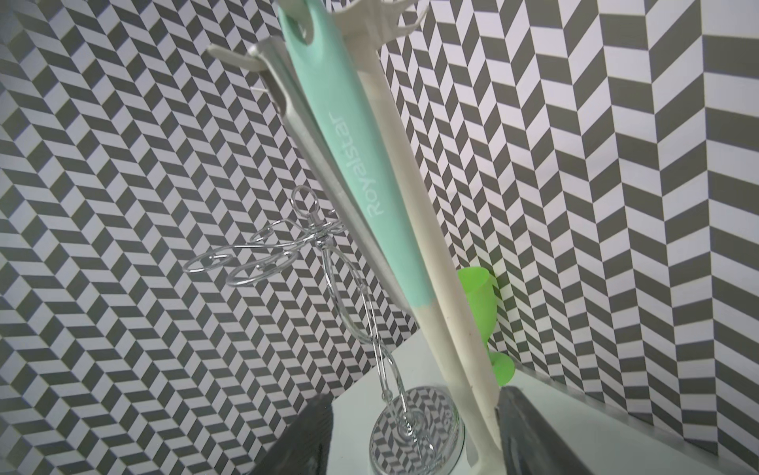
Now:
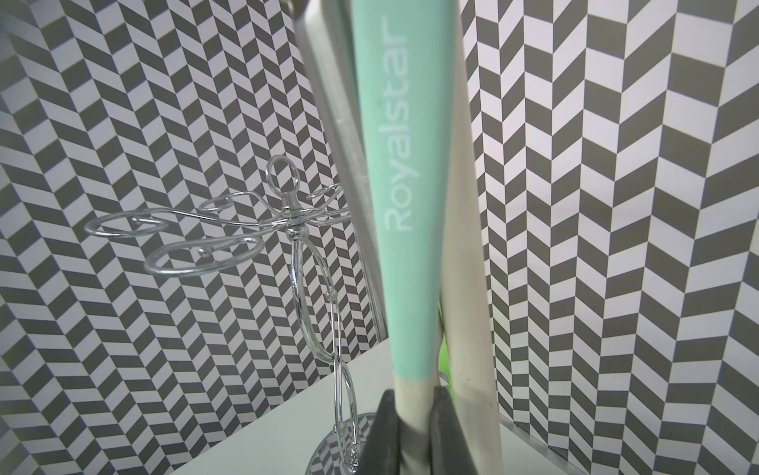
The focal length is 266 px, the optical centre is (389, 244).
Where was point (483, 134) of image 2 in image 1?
[465, 122]
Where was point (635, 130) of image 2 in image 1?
[586, 86]
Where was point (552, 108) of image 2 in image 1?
[515, 85]
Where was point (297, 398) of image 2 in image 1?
[354, 386]
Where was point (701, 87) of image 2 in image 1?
[630, 37]
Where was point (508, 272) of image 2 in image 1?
[513, 239]
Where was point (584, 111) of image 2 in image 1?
[541, 81]
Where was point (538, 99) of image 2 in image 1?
[502, 80]
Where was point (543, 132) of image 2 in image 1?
[513, 107]
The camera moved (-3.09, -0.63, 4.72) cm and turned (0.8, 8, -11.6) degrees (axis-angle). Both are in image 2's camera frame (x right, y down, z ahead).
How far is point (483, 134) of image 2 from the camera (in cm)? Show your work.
Same point in image 1: (465, 122)
Lens distortion: small, but non-square pixels can throw off triangulation
Depth by eye ≈ 29.5 cm
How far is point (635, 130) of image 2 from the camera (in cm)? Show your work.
Same point in image 1: (586, 86)
Lens distortion: small, but non-square pixels can throw off triangulation
Depth by eye ≈ 19.5 cm
